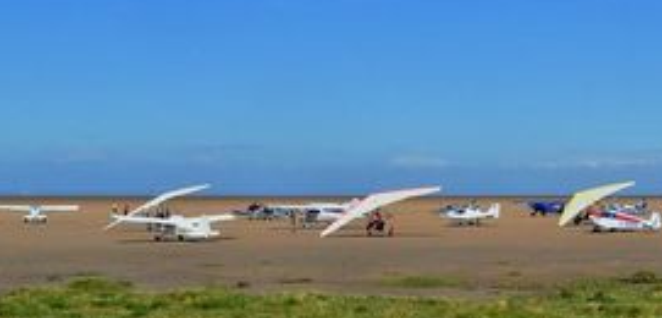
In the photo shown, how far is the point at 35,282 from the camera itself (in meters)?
41.0

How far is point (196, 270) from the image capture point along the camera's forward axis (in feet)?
152

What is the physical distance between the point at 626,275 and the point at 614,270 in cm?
275

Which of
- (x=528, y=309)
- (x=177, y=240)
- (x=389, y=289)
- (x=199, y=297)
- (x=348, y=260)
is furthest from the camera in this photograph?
(x=177, y=240)

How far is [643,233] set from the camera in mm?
78476

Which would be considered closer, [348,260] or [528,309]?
[528,309]

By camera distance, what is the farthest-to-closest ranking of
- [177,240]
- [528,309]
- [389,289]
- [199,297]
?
[177,240]
[389,289]
[199,297]
[528,309]

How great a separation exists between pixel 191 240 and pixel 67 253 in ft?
34.3

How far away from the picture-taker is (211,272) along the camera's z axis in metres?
45.2

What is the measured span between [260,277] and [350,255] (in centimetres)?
1345

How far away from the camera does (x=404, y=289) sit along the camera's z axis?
121 feet

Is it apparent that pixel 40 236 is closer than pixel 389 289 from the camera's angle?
No

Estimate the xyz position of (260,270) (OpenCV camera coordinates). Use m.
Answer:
(-2.46, 3.87, 46.74)

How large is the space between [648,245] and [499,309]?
4011cm

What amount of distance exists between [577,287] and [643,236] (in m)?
39.3

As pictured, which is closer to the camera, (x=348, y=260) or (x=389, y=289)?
(x=389, y=289)

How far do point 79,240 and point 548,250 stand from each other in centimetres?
2588

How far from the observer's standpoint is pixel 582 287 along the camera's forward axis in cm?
3694

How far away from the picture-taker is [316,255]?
184 ft

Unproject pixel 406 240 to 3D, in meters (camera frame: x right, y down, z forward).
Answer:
(4.01, 4.33, 70.52)

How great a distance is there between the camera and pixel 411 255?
56.1 m

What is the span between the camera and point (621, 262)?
165 ft

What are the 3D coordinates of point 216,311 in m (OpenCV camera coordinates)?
(-2.24, 2.99, 26.28)
